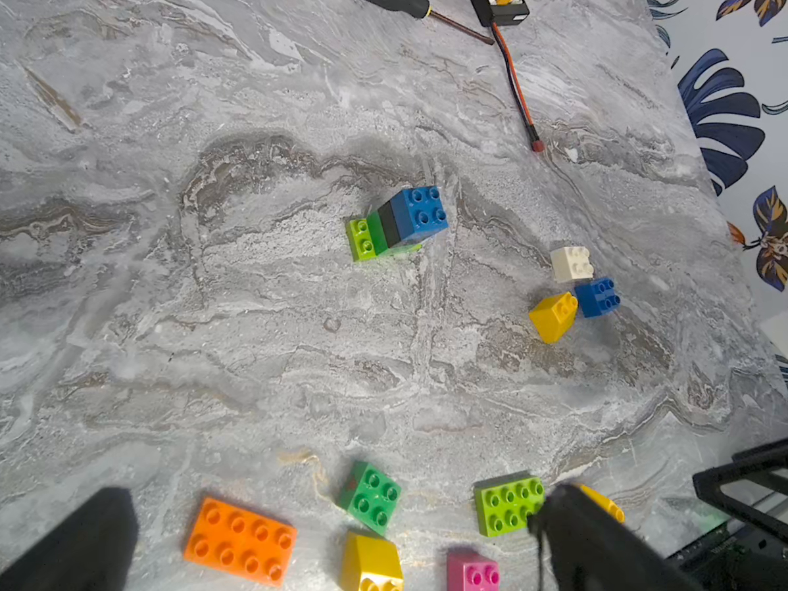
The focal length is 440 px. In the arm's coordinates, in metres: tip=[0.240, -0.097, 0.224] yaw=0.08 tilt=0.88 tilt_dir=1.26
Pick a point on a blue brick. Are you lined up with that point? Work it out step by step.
Blue brick: pixel (419, 213)
Going straight down, the gripper lands at: (200, 453)
Gap right in the picture ≈ 0.128 m
Gap up in the picture ≈ 0.151 m
Picture right, in the arm's axes = (cos(yaw), sin(yaw)) = (cos(0.08), sin(0.08)) = (0.997, 0.080)
Picture up, in the arm's axes = (-sin(yaw), cos(yaw)) = (-0.080, 0.997)
Move = gap right × picture right + gap up × picture up = 0.128 × (0.997, 0.080) + 0.151 × (-0.080, 0.997) = (0.116, 0.161) m
Goal = tip + move = (0.240, -0.097) + (0.116, 0.161) = (0.356, 0.064) m
Length of the move = √(0.116² + 0.161²) = 0.198 m
Lined up (within 0.02 m)? 0.198 ≥ 0.02, so no
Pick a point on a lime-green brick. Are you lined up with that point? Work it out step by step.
Lime-green brick: pixel (511, 501)
Going straight down, the gripper lands at: (200, 453)
Gap right in the picture ≈ 0.242 m
Gap up in the picture ≈ -0.039 m
Picture right, in the arm's axes = (cos(yaw), sin(yaw)) = (cos(0.08), sin(0.08)) = (0.997, 0.080)
Picture up, in the arm's axes = (-sin(yaw), cos(yaw)) = (-0.080, 0.997)
Move = gap right × picture right + gap up × picture up = 0.242 × (0.997, 0.080) + (-0.039) × (-0.080, 0.997) = (0.244, -0.020) m
Goal = tip + move = (0.240, -0.097) + (0.244, -0.020) = (0.484, -0.117) m
Length of the move = √(0.244² + (-0.020)²) = 0.245 m
Lined up (within 0.02 m)? 0.245 ≥ 0.02, so no
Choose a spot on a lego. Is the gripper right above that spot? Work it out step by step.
Lego: pixel (243, 544)
Going straight down, the gripper lands at: (200, 453)
Gap right in the picture ≈ 0.029 m
Gap up in the picture ≈ -0.048 m
Picture right, in the arm's axes = (cos(yaw), sin(yaw)) = (cos(0.08), sin(0.08)) = (0.997, 0.080)
Picture up, in the arm's axes = (-sin(yaw), cos(yaw)) = (-0.080, 0.997)
Move = gap right × picture right + gap up × picture up = 0.029 × (0.997, 0.080) + (-0.048) × (-0.080, 0.997) = (0.033, -0.046) m
Goal = tip + move = (0.240, -0.097) + (0.033, -0.046) = (0.273, -0.143) m
Length of the move = √(0.033² + (-0.046)²) = 0.057 m
Lined up (within 0.02 m)? 0.057 ≥ 0.02, so no
